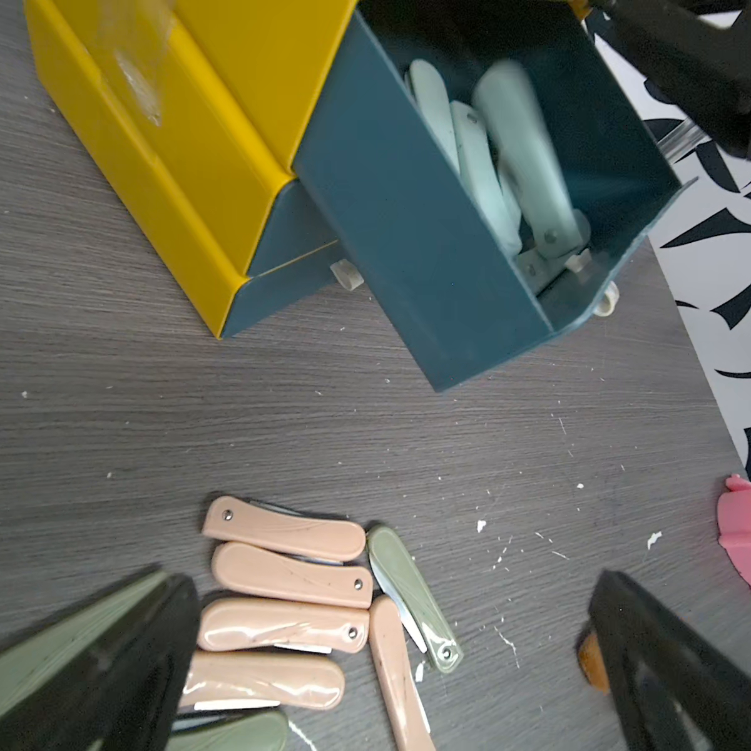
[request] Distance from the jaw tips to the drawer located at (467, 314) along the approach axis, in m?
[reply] 0.066
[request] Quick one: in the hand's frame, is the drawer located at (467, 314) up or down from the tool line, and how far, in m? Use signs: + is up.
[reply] 0.039
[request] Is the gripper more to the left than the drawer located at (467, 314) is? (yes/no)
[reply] Yes.
